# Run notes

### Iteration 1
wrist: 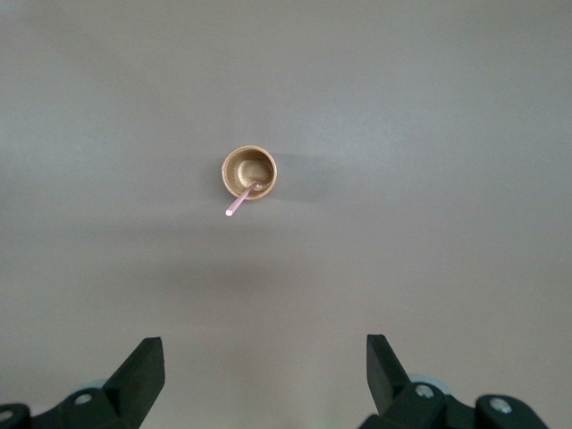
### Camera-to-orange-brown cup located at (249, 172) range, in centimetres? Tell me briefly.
Depth: 61.7 cm.

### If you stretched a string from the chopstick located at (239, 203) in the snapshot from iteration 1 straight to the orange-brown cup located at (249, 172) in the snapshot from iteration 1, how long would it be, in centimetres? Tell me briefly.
roughly 13.3 cm


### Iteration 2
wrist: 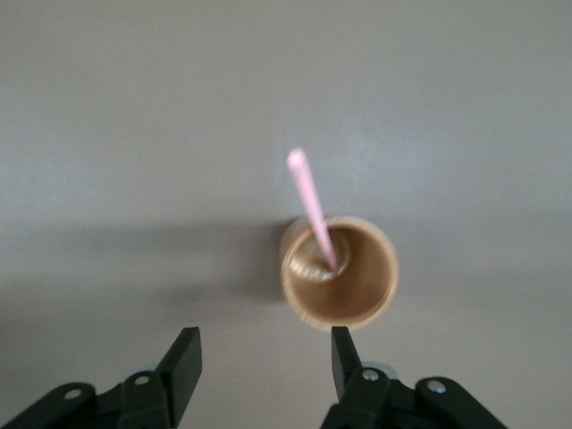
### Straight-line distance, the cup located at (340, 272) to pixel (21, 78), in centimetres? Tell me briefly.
Roughly 37.4 cm in a straight line.


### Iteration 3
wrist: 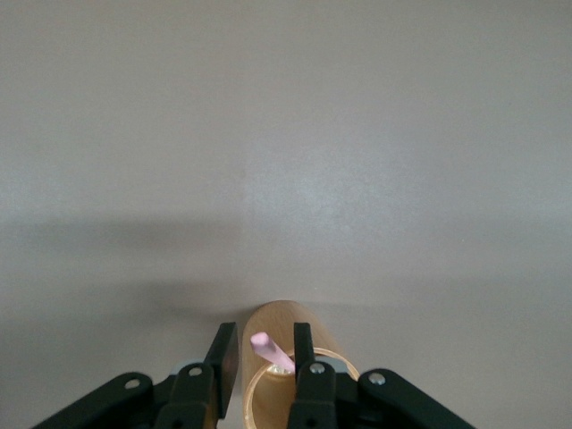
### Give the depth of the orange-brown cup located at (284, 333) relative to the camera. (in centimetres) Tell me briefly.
Estimated at 25.1 cm.

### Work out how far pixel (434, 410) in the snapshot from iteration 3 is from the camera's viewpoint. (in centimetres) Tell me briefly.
About 9.4 cm from the camera.

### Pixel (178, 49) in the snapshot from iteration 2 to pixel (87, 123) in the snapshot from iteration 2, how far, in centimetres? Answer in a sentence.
It comes to 11.9 cm.

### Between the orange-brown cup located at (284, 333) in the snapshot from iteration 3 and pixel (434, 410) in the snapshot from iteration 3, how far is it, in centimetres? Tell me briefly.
Roughly 16.6 cm in a straight line.

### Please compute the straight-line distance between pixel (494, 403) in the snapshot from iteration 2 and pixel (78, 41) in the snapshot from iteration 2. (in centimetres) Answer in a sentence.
I'd say 58.0 cm.

